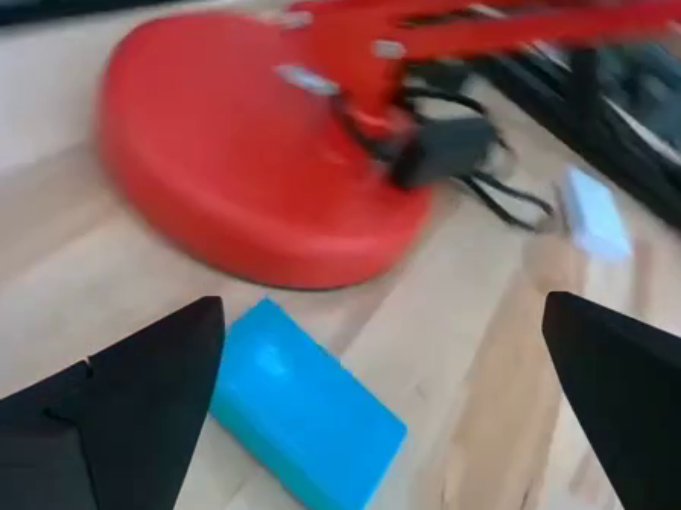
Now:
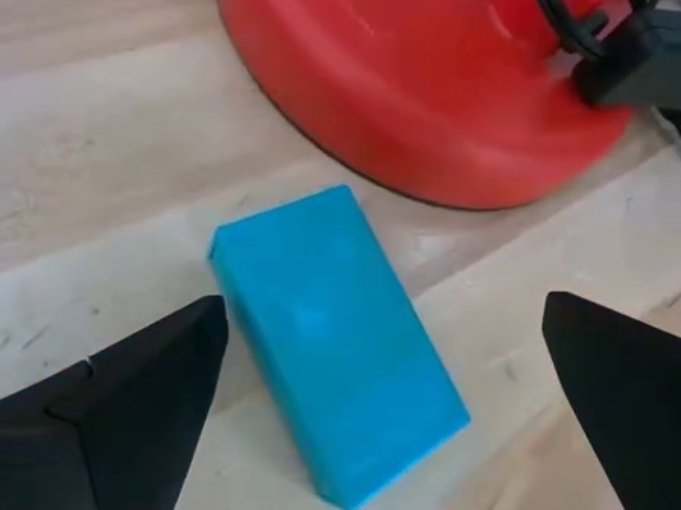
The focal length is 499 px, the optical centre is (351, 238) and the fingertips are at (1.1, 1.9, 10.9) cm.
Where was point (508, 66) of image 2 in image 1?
[343, 180]
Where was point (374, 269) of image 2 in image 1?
[306, 347]
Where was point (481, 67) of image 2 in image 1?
[326, 187]
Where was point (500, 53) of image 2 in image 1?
[335, 174]
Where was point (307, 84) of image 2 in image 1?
[215, 235]
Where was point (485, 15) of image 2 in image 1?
[318, 153]
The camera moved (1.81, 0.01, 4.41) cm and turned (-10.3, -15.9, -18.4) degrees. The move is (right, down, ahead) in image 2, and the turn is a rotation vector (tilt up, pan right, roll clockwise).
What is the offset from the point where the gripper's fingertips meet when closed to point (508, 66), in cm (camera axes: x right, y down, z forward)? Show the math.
Same point in image 1: (343, 180)
Lens distortion: small
Without the rotation = (343, 180) rotated by (10.3, 15.9, 18.4) degrees = (521, 107)
Parallax in y = 107 − 66 = 41 px
Pixels from centre = 107 − 238 = -131 px
Depth = (focal length × move down − pixels from centre × move ahead) ÷ parallax = (499 × 0.01 − (-131) × 4.41) ÷ 41 = (4.99 − (-577.71)) ÷ 41 = 582.7 ÷ 41 = 14.2 cm
Right of the camera = (x − centre x) × depth ÷ focal length = (508 − 351) × 14.2 ÷ 499 = 4.5 cm
Down from the camera = (y − centre y) × depth ÷ focal length = (66 − 238) × 14.2 ÷ 499 = -4.9 cm
From the fingertips = (right, down, depth) − fingertips = (4.5, -4.9, 14.2) − (1.1, 1.9, 10.9) = (3.4, -6.8, 3.3) cm
Between the fingers? no
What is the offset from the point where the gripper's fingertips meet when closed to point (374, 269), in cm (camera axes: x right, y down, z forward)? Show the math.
Same point in image 1: (306, 347)
Lens distortion: small
Without the rotation = (306, 347) rotated by (10.3, 15.9, 18.4) degrees = (426, 260)
Parallax in x = 426 − 374 = 52 px
Pixels from centre = 426 − 351 = 75 px
Depth = (focal length × move right − pixels from centre × move ahead) ÷ parallax = (499 × 1.81 − 75 × 4.41) ÷ 52 = (903.19 − 330.75) ÷ 52 = 572.44 ÷ 52 = 11.0 cm
Right of the camera = (x − centre x) × depth ÷ focal length = (374 − 351) × 11.0 ÷ 499 = 0.5 cm
Down from the camera = (y − centre y) × depth ÷ focal length = (269 − 238) × 11.0 ÷ 499 = 0.7 cm
From the fingertips = (right, down, depth) − fingertips = (0.5, 0.7, 11.0) − (1.1, 1.9, 10.9) = (-0.6, -1.2, 0.1) cm
Between the fingers? maybe
